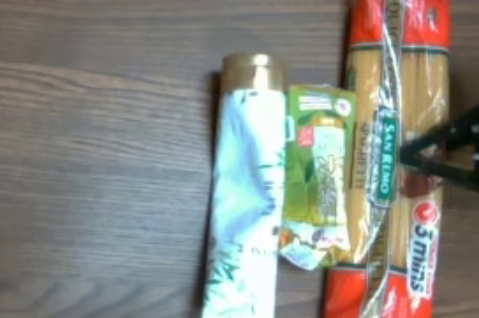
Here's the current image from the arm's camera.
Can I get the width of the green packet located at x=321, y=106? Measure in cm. 4.4 cm
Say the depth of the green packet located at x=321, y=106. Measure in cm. 43.2 cm
